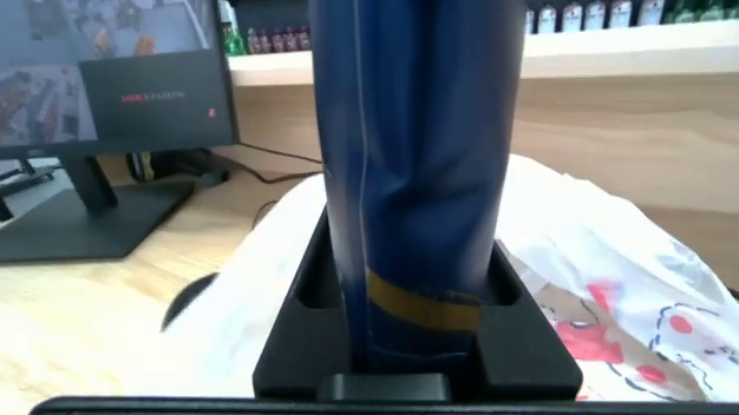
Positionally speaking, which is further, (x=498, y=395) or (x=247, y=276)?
(x=247, y=276)

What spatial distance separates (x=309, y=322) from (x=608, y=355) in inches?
10.39

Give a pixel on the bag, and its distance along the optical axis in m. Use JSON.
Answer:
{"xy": [605, 302], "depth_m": 0.271}

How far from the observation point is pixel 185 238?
466mm

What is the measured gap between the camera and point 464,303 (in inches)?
2.57

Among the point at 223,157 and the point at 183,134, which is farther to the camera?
the point at 223,157

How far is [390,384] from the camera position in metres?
0.062

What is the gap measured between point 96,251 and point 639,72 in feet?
1.855

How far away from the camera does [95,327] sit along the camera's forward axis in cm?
34.7

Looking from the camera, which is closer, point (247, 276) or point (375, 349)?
point (375, 349)

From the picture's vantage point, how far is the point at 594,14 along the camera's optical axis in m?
1.431

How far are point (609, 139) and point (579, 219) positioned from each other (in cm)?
18.4

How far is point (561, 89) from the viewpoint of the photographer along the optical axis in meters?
0.399

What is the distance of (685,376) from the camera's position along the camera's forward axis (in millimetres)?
227

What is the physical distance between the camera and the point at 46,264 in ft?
1.488

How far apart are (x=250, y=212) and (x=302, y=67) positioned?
202 millimetres

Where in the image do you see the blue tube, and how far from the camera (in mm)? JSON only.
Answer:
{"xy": [417, 171], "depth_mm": 52}

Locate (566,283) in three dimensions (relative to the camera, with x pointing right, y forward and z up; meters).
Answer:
(0.146, 0.286, -0.057)

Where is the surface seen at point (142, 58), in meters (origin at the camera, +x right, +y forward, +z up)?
(-0.249, 0.418, 0.164)
